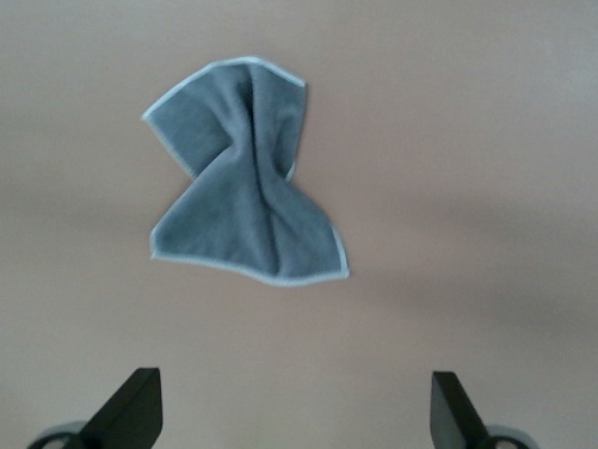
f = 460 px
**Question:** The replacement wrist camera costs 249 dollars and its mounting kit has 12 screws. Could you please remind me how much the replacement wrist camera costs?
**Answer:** The replacement wrist camera costs 249 dollars.

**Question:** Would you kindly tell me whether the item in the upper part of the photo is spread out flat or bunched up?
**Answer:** Bunched up in the middle

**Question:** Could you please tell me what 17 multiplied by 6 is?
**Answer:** 17 multiplied by 6 is 102.

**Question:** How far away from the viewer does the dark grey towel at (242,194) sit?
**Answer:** Roughly 48.0 cm.

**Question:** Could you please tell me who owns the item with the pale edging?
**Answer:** I'm sorry, but I can't tell who owns it from the photo.

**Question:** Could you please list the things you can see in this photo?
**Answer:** A blue-grey cloth and two black gripper fingers

